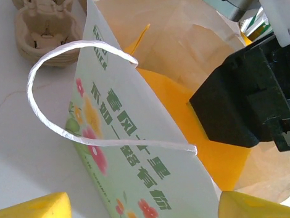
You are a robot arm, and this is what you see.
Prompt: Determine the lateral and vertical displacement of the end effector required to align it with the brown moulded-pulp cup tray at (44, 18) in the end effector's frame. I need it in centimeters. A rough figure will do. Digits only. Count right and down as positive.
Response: [-17, -4]

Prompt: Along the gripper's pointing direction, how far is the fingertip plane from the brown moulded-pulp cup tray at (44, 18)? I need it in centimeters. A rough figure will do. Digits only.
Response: 38

